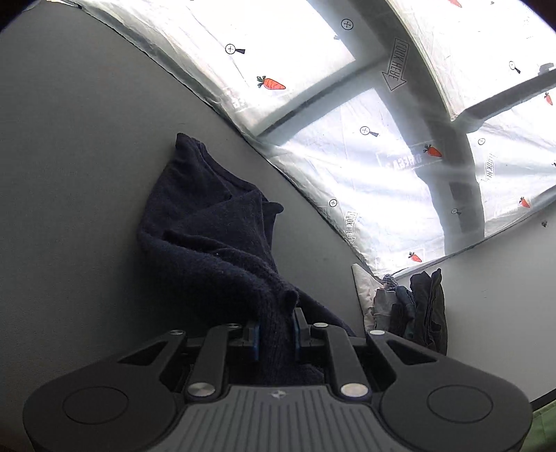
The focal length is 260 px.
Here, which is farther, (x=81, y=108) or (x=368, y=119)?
(x=368, y=119)

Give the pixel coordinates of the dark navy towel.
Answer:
(209, 236)

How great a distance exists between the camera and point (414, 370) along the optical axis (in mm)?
63

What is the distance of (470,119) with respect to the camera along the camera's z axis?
52.2 centimetres

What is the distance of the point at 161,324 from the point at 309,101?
59.0cm

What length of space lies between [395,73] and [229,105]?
438 millimetres

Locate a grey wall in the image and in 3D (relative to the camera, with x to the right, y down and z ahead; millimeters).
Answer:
(70,156), at (-271, -126, 241)

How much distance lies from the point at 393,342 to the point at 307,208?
71.3 centimetres

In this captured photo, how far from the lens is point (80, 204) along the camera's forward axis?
0.242 metres

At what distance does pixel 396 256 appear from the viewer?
1.011 m

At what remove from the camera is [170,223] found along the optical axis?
292mm

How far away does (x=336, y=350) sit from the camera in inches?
3.17

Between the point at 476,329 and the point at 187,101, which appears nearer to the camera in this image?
the point at 187,101

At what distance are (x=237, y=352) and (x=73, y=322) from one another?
8.50 inches

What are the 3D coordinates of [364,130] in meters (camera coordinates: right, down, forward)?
(0.233, -0.329, 0.619)

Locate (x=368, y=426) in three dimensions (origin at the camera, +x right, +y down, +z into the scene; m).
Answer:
(0.020, 0.039, 0.046)

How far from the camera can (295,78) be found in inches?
20.84

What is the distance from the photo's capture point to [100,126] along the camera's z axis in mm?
293
